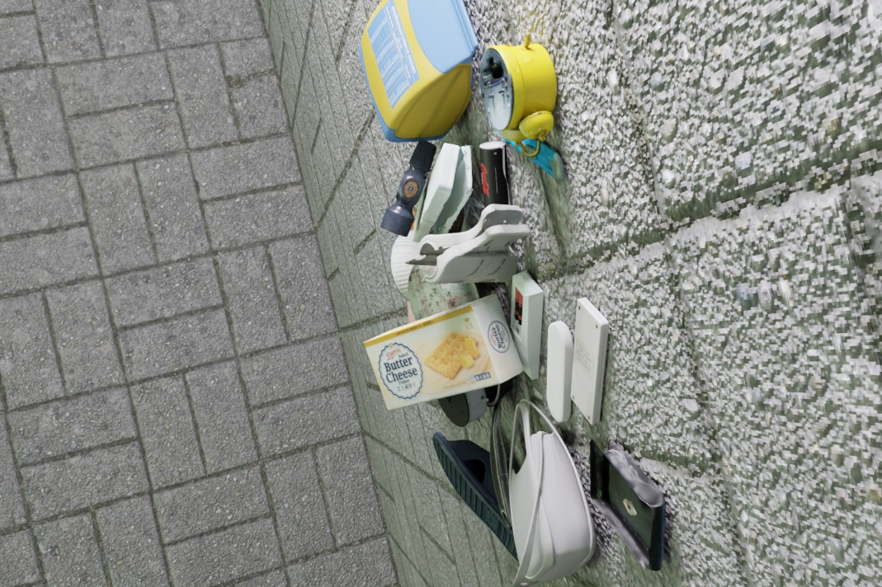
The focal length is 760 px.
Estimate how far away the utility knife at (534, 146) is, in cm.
82.7
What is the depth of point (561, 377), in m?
0.873
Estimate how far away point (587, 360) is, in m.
0.792
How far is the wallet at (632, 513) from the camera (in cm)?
76.4
